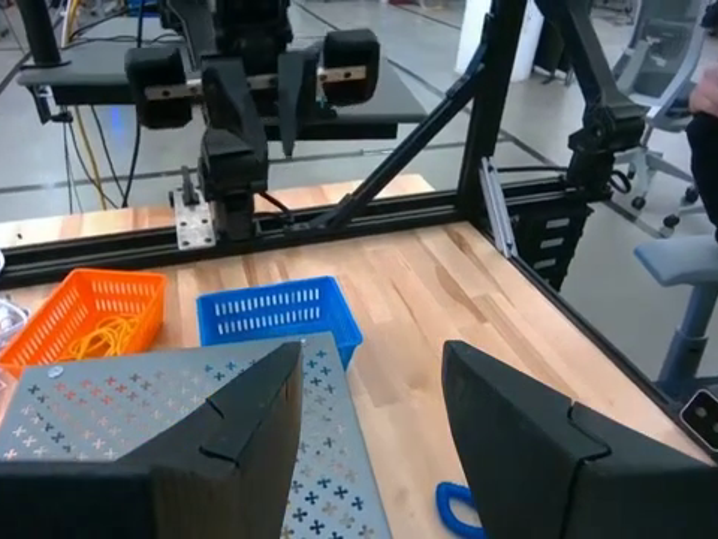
Work out how far the spot at pixel (x=667, y=120) is from the camera's viewpoint. No need to be exact.

245 cm

Work out how far the spot at pixel (x=542, y=327) is from the camera's viewpoint. No need to be exact.

58 cm

Work out how far the spot at pixel (x=676, y=295) is from the camera's viewpoint. No need to be exact.

207 cm

Work out how far the spot at pixel (x=455, y=319) is from the camera's viewpoint. No need to be exact.

59 cm

Work out how far the spot at pixel (x=323, y=187) is from the camera's viewpoint. No need to be exact.

84 cm

Work out how far the spot at pixel (x=612, y=107) is from the camera's viewpoint. No need to be exact.

76 cm

